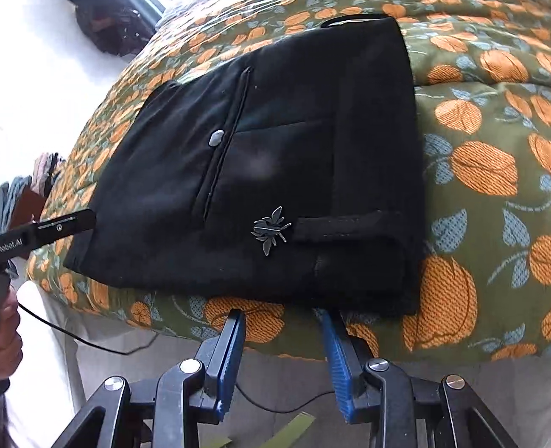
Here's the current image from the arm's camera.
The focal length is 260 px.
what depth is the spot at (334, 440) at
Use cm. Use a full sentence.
From the look of it, the spot at (334, 440) is 41.3 cm from the camera.

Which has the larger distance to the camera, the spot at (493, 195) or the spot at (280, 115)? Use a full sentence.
Between the spot at (493, 195) and the spot at (280, 115), the one lying at greater depth is the spot at (280, 115).

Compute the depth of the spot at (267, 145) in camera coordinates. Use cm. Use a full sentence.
The spot at (267, 145) is at a depth of 13.7 cm.

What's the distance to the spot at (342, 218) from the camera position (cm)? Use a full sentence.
Measured from the camera, the spot at (342, 218) is 10.9 cm away.

